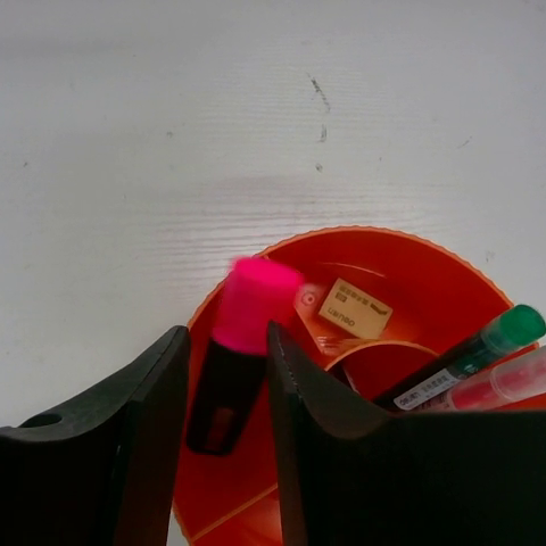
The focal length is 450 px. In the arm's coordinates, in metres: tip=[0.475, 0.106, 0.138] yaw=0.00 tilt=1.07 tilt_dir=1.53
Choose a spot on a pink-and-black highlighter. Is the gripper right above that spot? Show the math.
Pink-and-black highlighter: at (262, 287)
Spot straight below the gripper: (227, 336)
Error right in the picture ~ 0.012 m
Error up in the picture ~ 0.016 m
Picture right, in the arm's axes = (cos(yaw), sin(yaw)) = (cos(0.00), sin(0.00)) = (1.000, 0.000)
Picture up, in the arm's axes = (-sin(yaw), cos(yaw)) = (0.000, 1.000)
Move = error right * picture right + error up * picture up = 0.012 * (1.000, 0.000) + 0.016 * (0.000, 1.000) = (0.012, 0.016) m
Target = tip + move = (0.475, 0.106) + (0.012, 0.016) = (0.487, 0.122) m
Distance to move = sqrt(0.012**2 + 0.016**2) = 0.02000 m
Lined up (within 0.02 m)? 0.02000 >= 0.02, so no
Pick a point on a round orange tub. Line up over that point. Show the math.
Round orange tub: at (441, 298)
Spot straight below the gripper: (227, 336)
Error right in the picture ~ 0.095 m
Error up in the picture ~ 0.018 m
Picture right, in the arm's axes = (cos(yaw), sin(yaw)) = (cos(0.00), sin(0.00)) = (1.000, 0.000)
Picture up, in the arm's axes = (-sin(yaw), cos(yaw)) = (0.000, 1.000)
Move = error right * picture right + error up * picture up = 0.095 * (1.000, 0.000) + 0.018 * (0.000, 1.000) = (0.095, 0.018) m
Target = tip + move = (0.475, 0.106) + (0.095, 0.018) = (0.570, 0.124) m
Distance to move = sqrt(0.095**2 + 0.018**2) = 0.097 m
Lined up before moving (within 0.02 m)? 0.097 >= 0.02, so no
